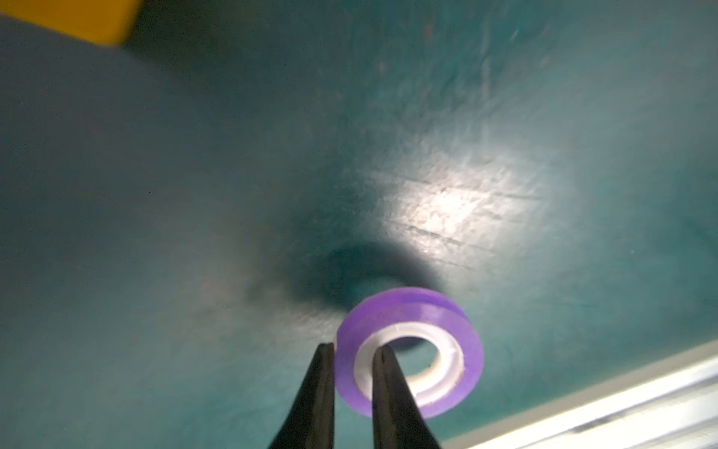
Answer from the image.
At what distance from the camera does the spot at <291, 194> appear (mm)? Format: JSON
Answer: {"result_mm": 97}
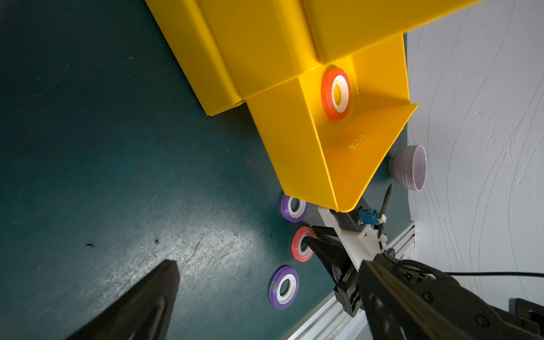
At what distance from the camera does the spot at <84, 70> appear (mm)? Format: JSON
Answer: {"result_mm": 148}
